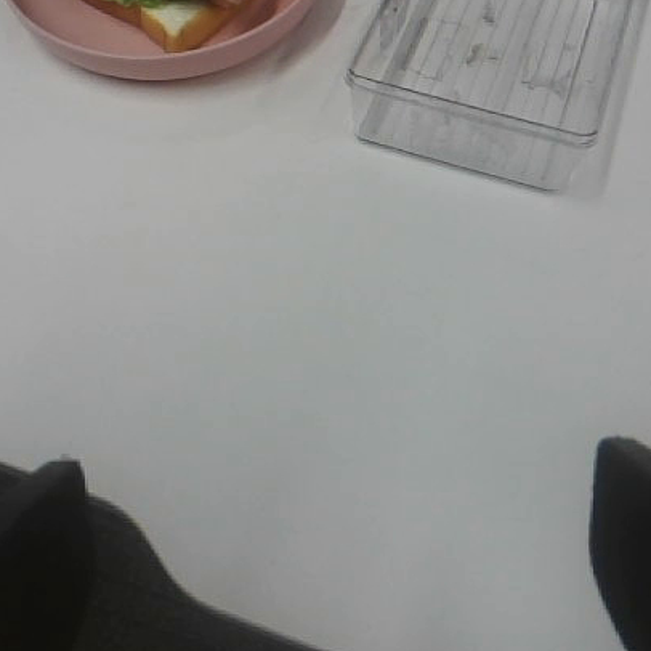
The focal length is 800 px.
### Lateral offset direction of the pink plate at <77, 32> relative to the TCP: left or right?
Left.

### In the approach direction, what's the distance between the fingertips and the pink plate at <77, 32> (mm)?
408 millimeters.

